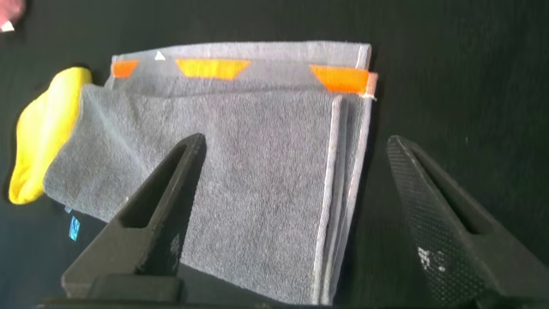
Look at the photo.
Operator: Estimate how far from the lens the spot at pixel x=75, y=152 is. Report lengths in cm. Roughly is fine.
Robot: About 33cm.
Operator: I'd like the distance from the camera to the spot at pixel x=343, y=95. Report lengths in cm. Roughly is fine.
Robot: Maybe 21cm.
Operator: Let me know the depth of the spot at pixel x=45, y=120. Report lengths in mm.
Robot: The camera is 362mm from the spot at pixel x=45, y=120.
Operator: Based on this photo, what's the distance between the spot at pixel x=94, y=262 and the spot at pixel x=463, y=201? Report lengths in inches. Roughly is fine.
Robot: 4in or so.
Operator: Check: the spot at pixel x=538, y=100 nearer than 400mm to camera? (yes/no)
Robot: Yes.
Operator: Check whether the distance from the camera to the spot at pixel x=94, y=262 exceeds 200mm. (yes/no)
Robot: No.
